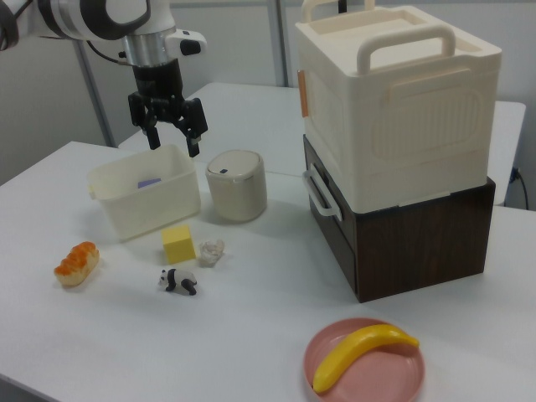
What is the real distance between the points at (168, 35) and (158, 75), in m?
0.065
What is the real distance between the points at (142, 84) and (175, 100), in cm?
5.8
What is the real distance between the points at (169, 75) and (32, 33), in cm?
20.5
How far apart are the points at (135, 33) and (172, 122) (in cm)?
15.4
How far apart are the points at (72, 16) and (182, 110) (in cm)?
23.6
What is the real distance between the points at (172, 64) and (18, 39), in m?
0.225
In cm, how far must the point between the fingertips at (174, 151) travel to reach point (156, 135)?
4.9
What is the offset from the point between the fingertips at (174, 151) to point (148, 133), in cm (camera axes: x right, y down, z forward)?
-4.6, -3.1, -0.4
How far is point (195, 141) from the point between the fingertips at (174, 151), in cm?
6.3
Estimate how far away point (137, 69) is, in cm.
82.7
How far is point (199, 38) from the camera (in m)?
0.808
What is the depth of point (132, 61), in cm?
80.0
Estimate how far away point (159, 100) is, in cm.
85.8
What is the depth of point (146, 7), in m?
0.730
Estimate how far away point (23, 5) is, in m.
0.711
